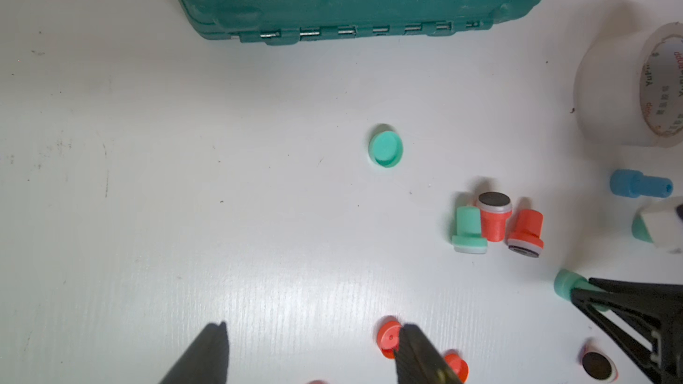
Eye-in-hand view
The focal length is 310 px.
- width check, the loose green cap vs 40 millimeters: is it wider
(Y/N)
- N
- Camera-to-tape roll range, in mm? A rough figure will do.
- Maybe 255 millimeters.
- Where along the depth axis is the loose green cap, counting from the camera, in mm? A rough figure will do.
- Somewhere near 243 millimeters.
